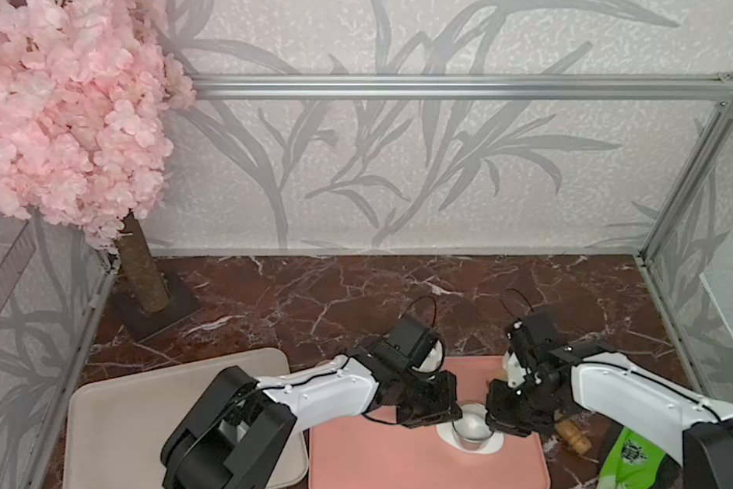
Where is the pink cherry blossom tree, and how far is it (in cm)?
(57, 97), 70.0 cm
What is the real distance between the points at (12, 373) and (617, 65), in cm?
113.3
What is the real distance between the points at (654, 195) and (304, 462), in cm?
87.6
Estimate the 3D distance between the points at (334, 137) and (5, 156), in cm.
55.9
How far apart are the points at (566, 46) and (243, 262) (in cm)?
72.6
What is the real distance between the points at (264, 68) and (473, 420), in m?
0.682
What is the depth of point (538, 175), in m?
1.132
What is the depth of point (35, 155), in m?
0.688
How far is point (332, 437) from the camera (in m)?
0.951
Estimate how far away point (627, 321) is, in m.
1.118
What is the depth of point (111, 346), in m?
1.089
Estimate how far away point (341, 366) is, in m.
0.694
